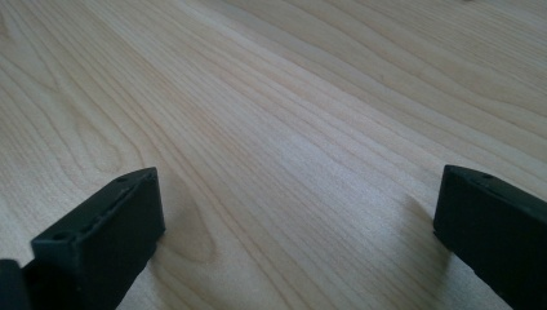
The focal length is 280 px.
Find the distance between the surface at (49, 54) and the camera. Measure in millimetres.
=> 131 mm
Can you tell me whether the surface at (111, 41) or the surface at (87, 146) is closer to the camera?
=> the surface at (87, 146)
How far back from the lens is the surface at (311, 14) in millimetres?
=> 145 mm
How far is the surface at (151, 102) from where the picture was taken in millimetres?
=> 120 mm
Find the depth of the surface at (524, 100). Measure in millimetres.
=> 121 mm
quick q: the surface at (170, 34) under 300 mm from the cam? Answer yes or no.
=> yes
